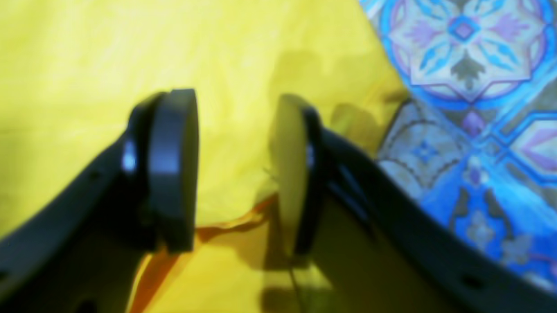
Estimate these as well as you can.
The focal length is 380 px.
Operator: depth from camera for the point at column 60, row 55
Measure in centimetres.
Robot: 22.8 centimetres
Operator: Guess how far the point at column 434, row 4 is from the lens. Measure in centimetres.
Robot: 22.3 centimetres
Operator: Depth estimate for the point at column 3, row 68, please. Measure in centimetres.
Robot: 23.0 centimetres
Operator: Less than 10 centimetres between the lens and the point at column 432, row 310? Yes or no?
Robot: Yes
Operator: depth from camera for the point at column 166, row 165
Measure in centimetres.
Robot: 8.2 centimetres
